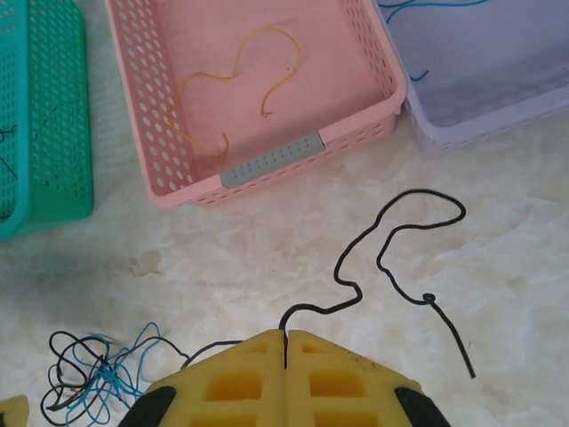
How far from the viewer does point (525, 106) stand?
207mm

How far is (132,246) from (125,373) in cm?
12.9

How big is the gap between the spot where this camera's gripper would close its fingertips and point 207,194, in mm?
193

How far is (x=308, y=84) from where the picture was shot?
1.107 ft

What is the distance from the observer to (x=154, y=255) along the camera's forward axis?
14.36 inches

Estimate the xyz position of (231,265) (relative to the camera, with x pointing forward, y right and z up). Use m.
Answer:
(0.337, -0.051, -0.046)

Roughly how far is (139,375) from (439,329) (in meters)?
0.29

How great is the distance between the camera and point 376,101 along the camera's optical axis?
313mm

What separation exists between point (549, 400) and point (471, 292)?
0.287 feet

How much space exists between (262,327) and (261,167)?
0.15 m

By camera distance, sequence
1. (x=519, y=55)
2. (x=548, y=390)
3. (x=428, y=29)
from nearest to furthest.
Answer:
1. (x=548, y=390)
2. (x=519, y=55)
3. (x=428, y=29)

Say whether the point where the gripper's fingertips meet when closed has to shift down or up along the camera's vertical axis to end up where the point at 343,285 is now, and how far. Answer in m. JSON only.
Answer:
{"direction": "down", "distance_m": 0.023}

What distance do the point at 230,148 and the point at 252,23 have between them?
0.452 feet

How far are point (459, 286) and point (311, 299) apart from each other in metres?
0.12

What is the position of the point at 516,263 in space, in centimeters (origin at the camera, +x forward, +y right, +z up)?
(26.7, 17.8, -3.6)

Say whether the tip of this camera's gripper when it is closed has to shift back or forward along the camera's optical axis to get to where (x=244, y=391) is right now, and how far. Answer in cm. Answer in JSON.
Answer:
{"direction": "back", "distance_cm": 2.0}

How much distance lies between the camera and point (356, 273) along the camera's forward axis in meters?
0.30

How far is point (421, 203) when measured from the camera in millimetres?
294

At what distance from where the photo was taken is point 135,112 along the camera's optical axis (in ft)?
0.97

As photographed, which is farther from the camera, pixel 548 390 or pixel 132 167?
pixel 132 167

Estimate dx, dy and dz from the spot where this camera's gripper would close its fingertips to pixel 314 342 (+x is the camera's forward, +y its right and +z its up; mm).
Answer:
(-11, 6, 6)

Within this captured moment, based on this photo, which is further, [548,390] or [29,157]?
[29,157]

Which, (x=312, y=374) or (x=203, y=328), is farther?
(x=203, y=328)

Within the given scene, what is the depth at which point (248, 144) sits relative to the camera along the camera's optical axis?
1.141ft

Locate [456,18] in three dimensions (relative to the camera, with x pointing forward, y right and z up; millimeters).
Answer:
(306, 152, 176)

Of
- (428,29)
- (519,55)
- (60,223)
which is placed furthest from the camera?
(60,223)

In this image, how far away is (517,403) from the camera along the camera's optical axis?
0.25 m
